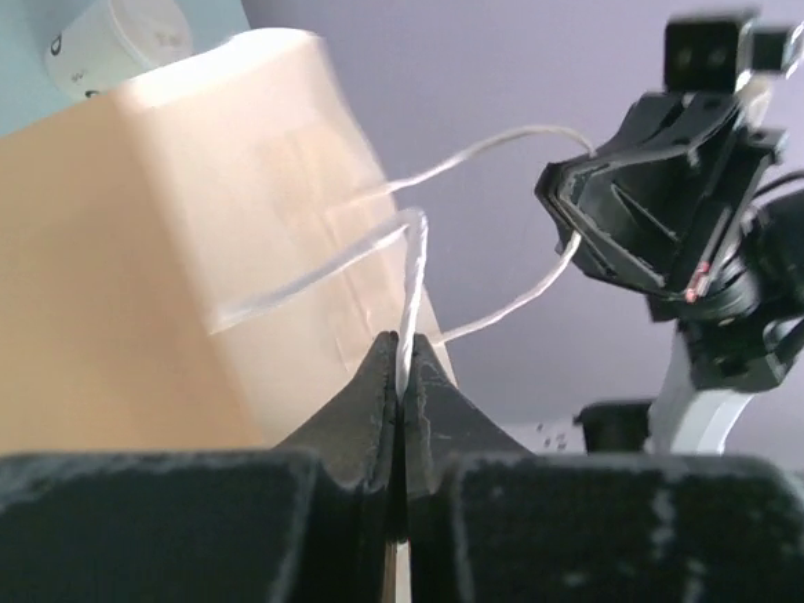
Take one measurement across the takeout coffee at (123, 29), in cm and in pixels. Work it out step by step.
True span ~ 13.3 cm
Opposite edges: (46, 64), (178, 5)
Apparent span = sqrt((178 - 46)**2 + (64 - 5)**2) = 145 px
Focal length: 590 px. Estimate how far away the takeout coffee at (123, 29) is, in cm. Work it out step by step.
Depth = focal length * true span / apparent span = 590 * 13.3 / 145 = 54.1 cm
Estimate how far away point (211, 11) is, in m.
0.802
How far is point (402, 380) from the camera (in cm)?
11.0
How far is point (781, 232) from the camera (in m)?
0.318
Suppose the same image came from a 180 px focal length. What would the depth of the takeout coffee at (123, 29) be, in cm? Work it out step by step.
Depth = focal length * true span / apparent span = 180 * 13.3 / 145 = 16.5 cm
